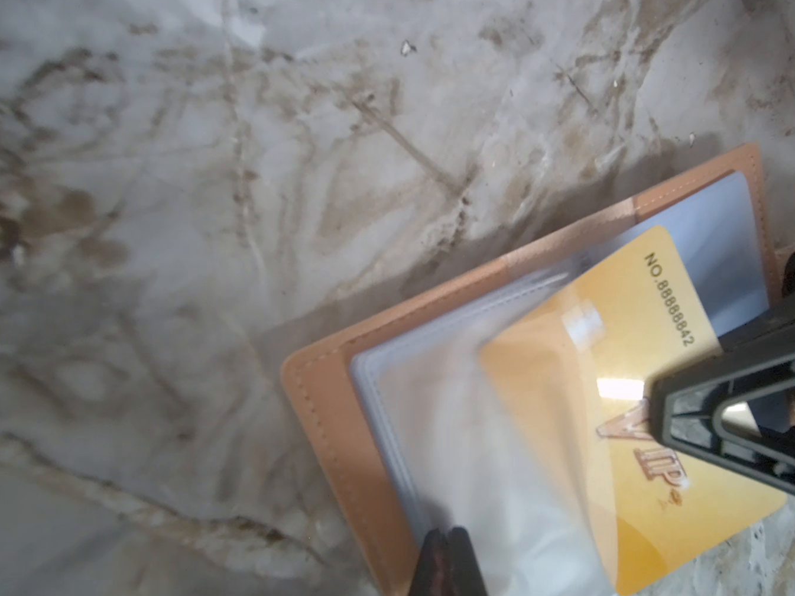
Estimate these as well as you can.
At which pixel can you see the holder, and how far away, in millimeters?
327,434, 90 mm
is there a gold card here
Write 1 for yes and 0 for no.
1
